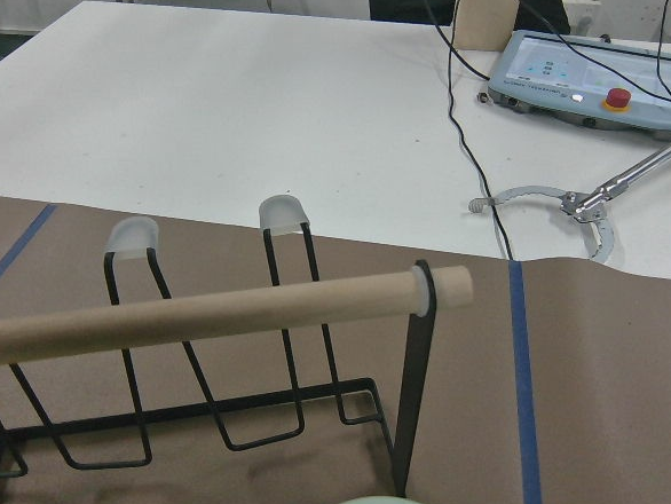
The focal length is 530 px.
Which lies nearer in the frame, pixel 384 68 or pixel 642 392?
pixel 642 392

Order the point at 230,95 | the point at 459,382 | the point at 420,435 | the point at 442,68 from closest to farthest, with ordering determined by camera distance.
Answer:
the point at 420,435
the point at 459,382
the point at 230,95
the point at 442,68

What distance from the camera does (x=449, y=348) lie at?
0.37 metres

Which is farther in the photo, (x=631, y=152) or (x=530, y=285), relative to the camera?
(x=631, y=152)

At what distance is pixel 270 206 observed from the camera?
235 millimetres

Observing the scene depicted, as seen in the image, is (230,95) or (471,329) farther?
(230,95)

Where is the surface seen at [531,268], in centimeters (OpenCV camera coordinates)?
(15.4, 1.3, 41.8)

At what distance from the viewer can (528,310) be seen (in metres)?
0.39

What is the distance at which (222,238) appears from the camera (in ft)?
1.47

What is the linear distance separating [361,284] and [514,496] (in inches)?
7.90

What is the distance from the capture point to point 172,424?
33.0 centimetres

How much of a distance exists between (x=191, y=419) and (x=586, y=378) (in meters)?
0.26

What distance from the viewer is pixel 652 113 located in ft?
2.33

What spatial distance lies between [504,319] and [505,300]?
0.02m

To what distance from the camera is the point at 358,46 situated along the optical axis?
3.068 ft

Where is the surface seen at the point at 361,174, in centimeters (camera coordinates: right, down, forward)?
(3.3, -9.9, 68.0)

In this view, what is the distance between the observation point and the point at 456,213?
2.054 ft

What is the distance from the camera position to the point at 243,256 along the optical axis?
1.419 feet

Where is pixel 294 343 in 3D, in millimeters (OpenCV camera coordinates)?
(-28, 64, 372)

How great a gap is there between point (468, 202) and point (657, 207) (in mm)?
224

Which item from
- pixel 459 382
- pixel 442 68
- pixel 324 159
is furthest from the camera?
pixel 442 68

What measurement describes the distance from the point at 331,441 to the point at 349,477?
25 mm

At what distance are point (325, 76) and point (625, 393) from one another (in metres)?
0.67
